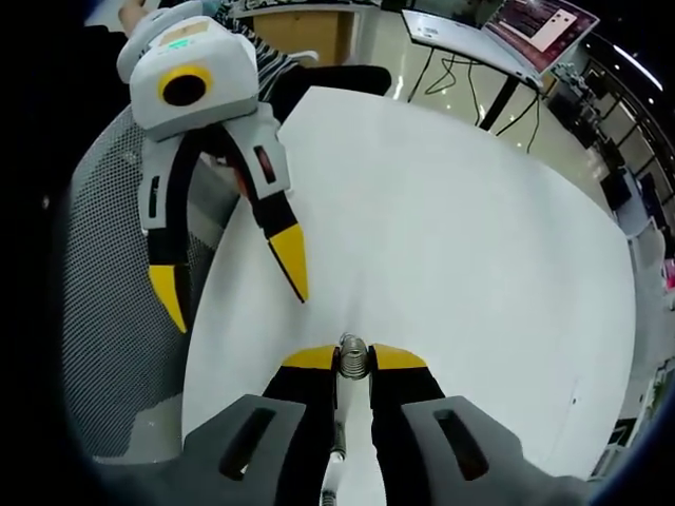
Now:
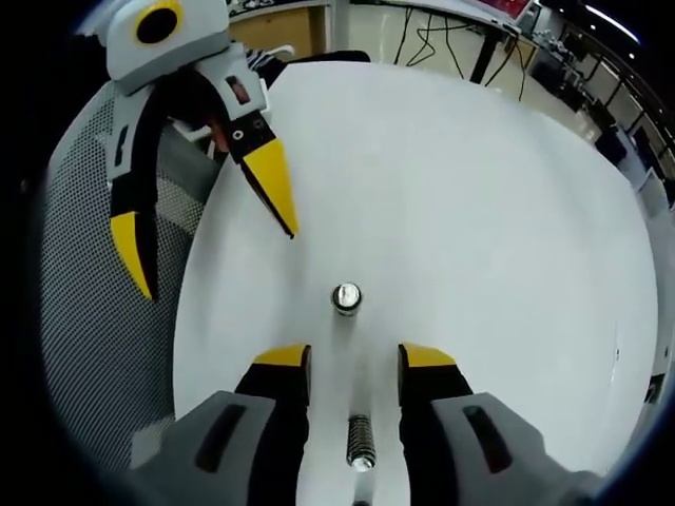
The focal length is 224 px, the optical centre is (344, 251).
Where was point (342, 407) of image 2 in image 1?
hidden
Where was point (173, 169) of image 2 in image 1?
[197, 194]
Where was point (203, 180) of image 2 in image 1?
[222, 204]
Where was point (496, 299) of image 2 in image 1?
[458, 346]
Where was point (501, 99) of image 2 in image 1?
[509, 151]
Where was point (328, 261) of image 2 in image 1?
[328, 302]
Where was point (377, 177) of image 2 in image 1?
[377, 232]
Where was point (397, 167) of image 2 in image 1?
[396, 223]
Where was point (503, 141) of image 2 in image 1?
[500, 199]
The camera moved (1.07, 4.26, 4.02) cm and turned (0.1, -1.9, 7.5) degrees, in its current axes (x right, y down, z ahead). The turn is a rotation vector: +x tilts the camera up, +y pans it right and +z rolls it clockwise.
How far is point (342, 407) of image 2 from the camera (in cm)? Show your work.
In image 1: hidden, so can't triangulate
Estimated depth ≈ 13.0 cm
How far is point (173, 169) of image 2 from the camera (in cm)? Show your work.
In image 1: (197, 194)
Lens distortion: too large to triangulate
Estimated depth ≈ 16.7 cm
